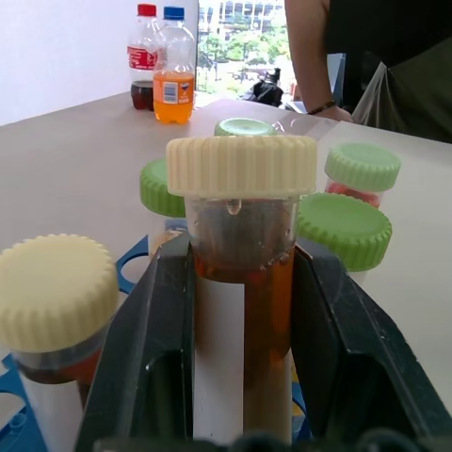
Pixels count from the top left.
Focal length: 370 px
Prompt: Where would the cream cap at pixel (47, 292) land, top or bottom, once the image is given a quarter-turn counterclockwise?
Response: Bottom.

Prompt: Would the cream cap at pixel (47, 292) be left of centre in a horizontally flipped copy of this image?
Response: No.

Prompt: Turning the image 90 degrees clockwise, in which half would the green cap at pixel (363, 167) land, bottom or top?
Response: Bottom.

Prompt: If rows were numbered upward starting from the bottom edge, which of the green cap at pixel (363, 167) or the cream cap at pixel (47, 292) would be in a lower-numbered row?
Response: The cream cap.

